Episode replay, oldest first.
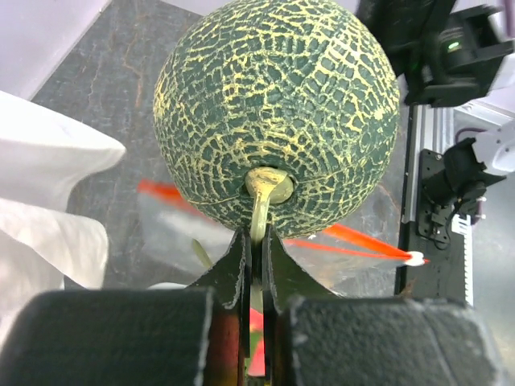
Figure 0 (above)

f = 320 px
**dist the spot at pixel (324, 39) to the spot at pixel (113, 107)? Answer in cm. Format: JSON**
{"estimate_cm": 55.5}

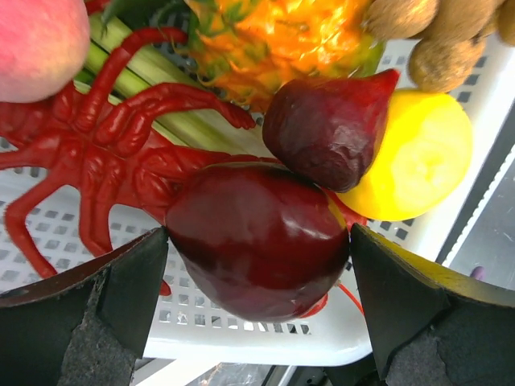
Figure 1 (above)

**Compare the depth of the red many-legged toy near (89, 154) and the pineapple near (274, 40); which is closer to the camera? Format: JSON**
{"estimate": "pineapple"}

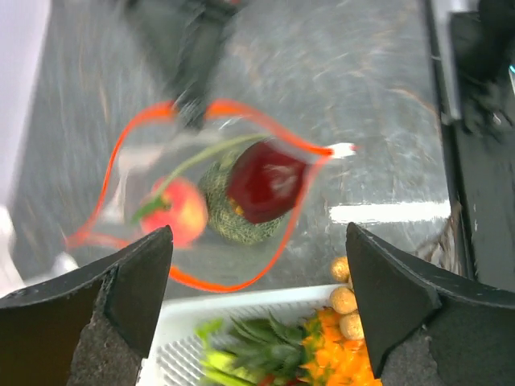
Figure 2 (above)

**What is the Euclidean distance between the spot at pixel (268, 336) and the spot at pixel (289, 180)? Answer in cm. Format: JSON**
{"estimate_cm": 19.5}

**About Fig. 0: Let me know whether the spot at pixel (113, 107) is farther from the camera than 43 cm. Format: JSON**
{"estimate": true}

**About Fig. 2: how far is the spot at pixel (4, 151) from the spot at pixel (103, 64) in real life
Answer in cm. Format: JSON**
{"estimate_cm": 23.3}

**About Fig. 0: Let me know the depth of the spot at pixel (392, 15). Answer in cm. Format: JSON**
{"estimate_cm": 23.4}

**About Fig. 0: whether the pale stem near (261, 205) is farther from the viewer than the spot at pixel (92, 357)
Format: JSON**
{"estimate": true}

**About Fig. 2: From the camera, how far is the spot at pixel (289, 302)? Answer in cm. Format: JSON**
{"estimate_cm": 33.2}

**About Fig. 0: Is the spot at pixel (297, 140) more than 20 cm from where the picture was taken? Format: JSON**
{"estimate": false}

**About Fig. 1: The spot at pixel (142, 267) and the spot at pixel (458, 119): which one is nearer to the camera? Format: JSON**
{"estimate": "spot at pixel (142, 267)"}

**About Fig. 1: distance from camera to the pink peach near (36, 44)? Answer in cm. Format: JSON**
{"estimate_cm": 11.9}

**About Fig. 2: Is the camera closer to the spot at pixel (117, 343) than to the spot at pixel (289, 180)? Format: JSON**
{"estimate": true}

